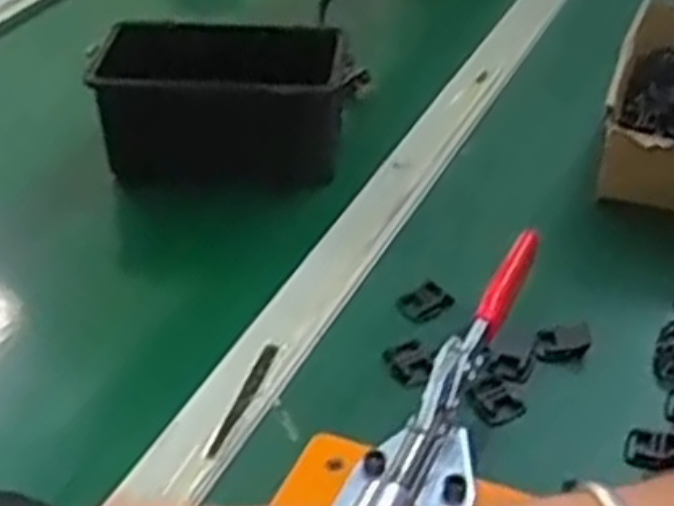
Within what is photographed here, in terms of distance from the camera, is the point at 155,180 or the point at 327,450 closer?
the point at 327,450

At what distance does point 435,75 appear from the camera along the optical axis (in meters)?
1.400

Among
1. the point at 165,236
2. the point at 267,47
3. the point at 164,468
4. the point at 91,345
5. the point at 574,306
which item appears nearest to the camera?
the point at 164,468

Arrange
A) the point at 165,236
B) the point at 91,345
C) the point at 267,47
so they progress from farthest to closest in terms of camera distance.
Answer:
the point at 91,345 > the point at 165,236 > the point at 267,47

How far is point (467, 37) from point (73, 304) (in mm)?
798

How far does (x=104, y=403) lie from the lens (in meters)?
1.782

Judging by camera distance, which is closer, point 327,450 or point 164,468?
point 327,450

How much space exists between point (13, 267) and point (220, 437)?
4.094 feet

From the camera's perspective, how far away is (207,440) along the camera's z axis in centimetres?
56.0

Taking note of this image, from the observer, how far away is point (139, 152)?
765 millimetres

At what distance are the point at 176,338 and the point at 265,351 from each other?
1.129 metres

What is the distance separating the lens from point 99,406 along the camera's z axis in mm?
1788

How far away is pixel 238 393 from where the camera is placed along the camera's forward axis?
58.8 cm

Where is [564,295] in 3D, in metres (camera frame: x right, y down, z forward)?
(0.143, 0.026, 0.665)

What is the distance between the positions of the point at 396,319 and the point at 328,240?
0.075 meters

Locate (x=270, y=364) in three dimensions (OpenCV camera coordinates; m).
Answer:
(-0.037, 0.063, 0.605)

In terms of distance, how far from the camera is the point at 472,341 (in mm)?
454

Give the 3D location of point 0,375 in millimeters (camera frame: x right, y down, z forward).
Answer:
(-550, 202, 1810)

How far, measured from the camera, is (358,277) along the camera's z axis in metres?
0.643

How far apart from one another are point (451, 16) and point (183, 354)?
709 mm

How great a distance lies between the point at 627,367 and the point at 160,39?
396 millimetres

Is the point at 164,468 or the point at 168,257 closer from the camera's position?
the point at 164,468

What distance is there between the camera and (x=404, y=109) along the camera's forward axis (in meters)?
1.454
